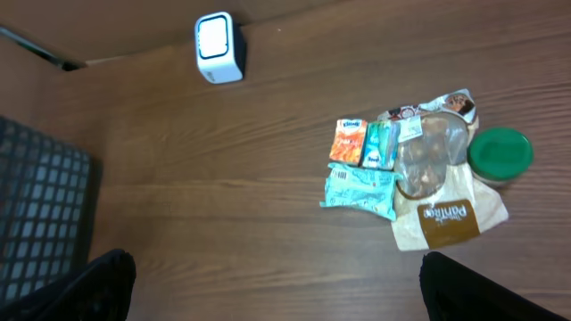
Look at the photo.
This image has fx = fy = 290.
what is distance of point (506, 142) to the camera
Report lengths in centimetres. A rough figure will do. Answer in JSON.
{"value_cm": 35}
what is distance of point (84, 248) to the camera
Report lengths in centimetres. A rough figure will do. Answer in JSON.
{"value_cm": 65}
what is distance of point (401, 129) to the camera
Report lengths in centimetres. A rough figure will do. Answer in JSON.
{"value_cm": 45}
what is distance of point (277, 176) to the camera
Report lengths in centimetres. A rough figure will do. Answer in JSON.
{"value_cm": 55}
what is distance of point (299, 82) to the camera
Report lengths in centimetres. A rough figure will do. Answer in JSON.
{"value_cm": 59}
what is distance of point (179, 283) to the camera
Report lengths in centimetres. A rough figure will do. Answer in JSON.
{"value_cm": 56}
